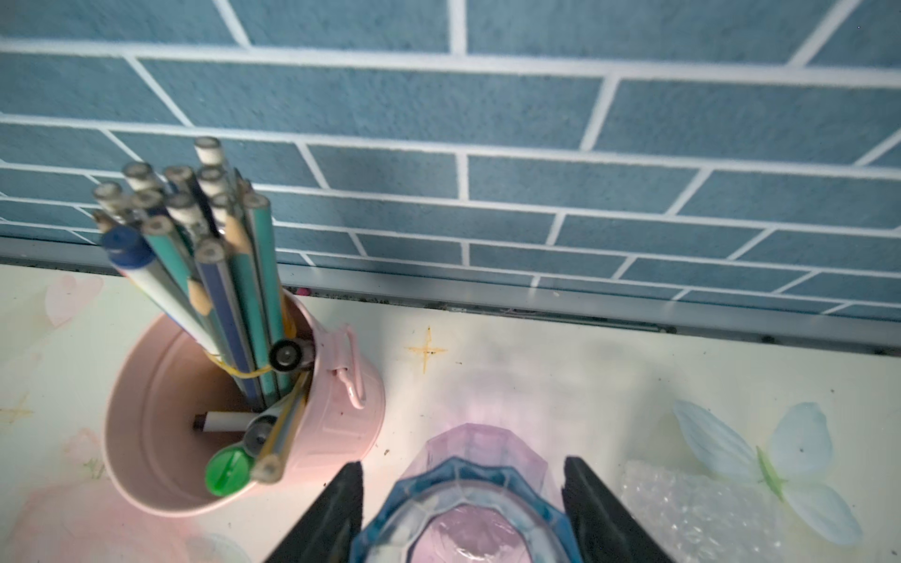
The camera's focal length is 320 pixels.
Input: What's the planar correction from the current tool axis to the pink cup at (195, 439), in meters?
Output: Shift 0.138m to the left and 0.052m down.
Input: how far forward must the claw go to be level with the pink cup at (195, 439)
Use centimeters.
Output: Approx. 5.4cm.
